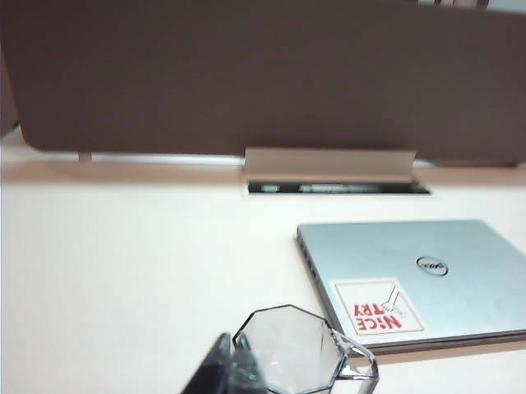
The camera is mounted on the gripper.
**Question:** Which side should I shove the laptop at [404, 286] from, right or left, so it slides out of the frame across the more distant side edge?
A: right
B: left
**Answer:** A

**Question:** Splitting the image down the middle, would the right piece hold more or less of the laptop than the left piece?
A: more
B: less
**Answer:** A

